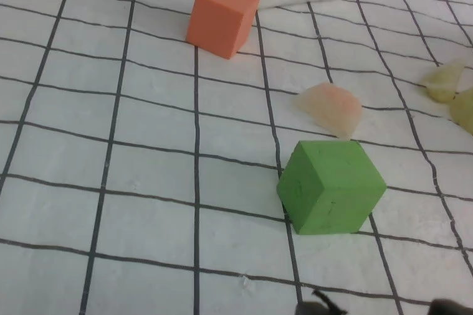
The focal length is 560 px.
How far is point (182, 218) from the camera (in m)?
0.283
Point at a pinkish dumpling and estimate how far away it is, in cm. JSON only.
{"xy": [329, 109], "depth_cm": 36.6}
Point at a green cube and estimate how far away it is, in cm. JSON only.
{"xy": [331, 187], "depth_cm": 26.6}
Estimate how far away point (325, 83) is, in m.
0.384
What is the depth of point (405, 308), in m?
0.274
